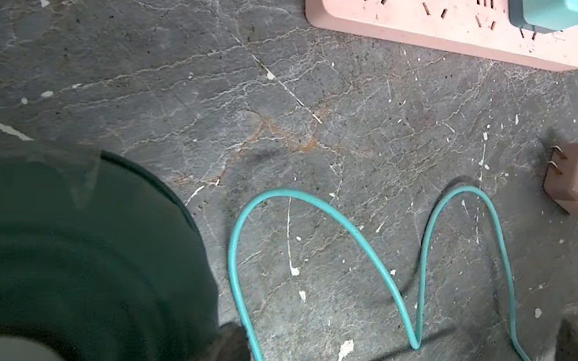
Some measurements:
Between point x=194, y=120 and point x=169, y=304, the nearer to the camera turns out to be point x=169, y=304.
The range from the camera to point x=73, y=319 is 0.097 m.
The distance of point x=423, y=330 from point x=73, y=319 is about 0.213 m.
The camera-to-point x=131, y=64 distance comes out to 0.204 m.
